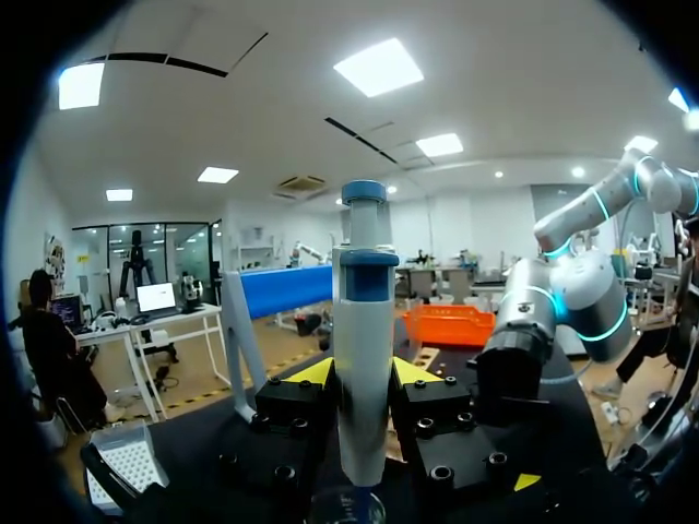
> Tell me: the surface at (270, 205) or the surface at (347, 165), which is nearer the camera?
The surface at (347, 165).
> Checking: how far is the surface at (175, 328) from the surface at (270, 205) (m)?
3.42 metres.
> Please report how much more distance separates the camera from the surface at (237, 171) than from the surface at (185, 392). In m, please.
1.67 metres.
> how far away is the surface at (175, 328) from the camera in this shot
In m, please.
3.02 metres.
